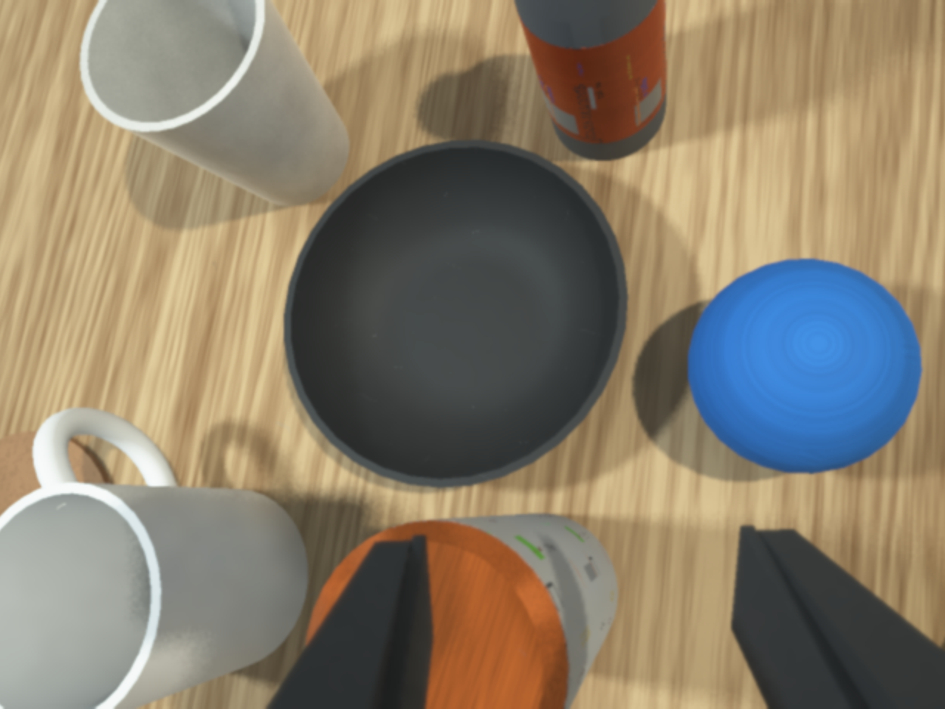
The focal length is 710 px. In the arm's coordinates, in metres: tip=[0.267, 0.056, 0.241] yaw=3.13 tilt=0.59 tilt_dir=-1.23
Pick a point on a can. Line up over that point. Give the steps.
Can: pixel (505, 607)
Spot straight below the gripper: (638, 533)
Error right in the picture ≈ -0.019 m
Error up in the picture ≈ -0.008 m
Picture right, in the arm's axes = (cos(yaw), sin(yaw)) = (cos(3.13), sin(3.13)) = (-1.000, 0.012)
Picture up, in the arm's axes = (-sin(yaw), cos(yaw)) = (-0.012, -1.000)
Move = error right × picture right + error up × picture up = -0.019 × (-1.000, 0.012) + (-0.008) × (-0.012, -1.000) = (0.019, 0.008) m
Target = tip + move = (0.267, 0.056) + (0.019, 0.008) = (0.286, 0.064) m
Distance to move = √(0.019² + 0.008²) = 0.021 m
Lined up to begin with (within 0.02 m)? 0.021 ≥ 0.02, so no
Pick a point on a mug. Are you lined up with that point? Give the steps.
Mug: pixel (93, 591)
Spot straight below the gripper: (638, 533)
Error right in the picture ≈ -0.197 m
Error up in the picture ≈ -0.016 m
Picture right, in the arm's axes = (cos(yaw), sin(yaw)) = (cos(3.13), sin(3.13)) = (-1.000, 0.012)
Picture up, in the arm's axes = (-sin(yaw), cos(yaw)) = (-0.012, -1.000)
Move = error right × picture right + error up × picture up = -0.197 × (-1.000, 0.012) + (-0.016) × (-0.012, -1.000) = (0.197, 0.014) m
Target = tip + move = (0.267, 0.056) + (0.197, 0.014) = (0.464, 0.070) m
Distance to move = √(0.197² + 0.014²) = 0.197 m
Lined up (within 0.02 m)? 0.197 ≥ 0.02, so no
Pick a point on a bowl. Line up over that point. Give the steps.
Bowl: pixel (455, 313)
Spot straight below the gripper: (638, 533)
Error right in the picture ≈ -0.066 m
Error up in the picture ≈ 0.086 m
Picture right, in the arm's axes = (cos(yaw), sin(yaw)) = (cos(3.13), sin(3.13)) = (-1.000, 0.012)
Picture up, in the arm's axes = (-sin(yaw), cos(yaw)) = (-0.012, -1.000)
Move = error right × picture right + error up × picture up = -0.066 × (-1.000, 0.012) + 0.086 × (-0.012, -1.000) = (0.065, -0.087) m
Target = tip + move = (0.267, 0.056) + (0.065, -0.087) = (0.332, -0.031) m
Distance to move = √(0.065² + (-0.087)²) = 0.109 m
Lined up to begin with (within 0.02 m)? 0.109 ≥ 0.02, so no
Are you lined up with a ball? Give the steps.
Ball: pixel (803, 365)
Spot straight below the gripper: (638, 533)
Error right in the picture ≈ 0.050 m
Error up in the picture ≈ 0.046 m
Picture right, in the arm's axes = (cos(yaw), sin(yaw)) = (cos(3.13), sin(3.13)) = (-1.000, 0.012)
Picture up, in the arm's axes = (-sin(yaw), cos(yaw)) = (-0.012, -1.000)
Move = error right × picture right + error up × picture up = 0.050 × (-1.000, 0.012) + 0.046 × (-0.012, -1.000) = (-0.051, -0.045) m
Target = tip + move = (0.267, 0.056) + (-0.051, -0.045) = (0.216, 0.011) m
Distance to move = √((-0.051)² + (-0.045)²) = 0.068 m
Lined up (within 0.02 m)? 0.068 ≥ 0.02, so no
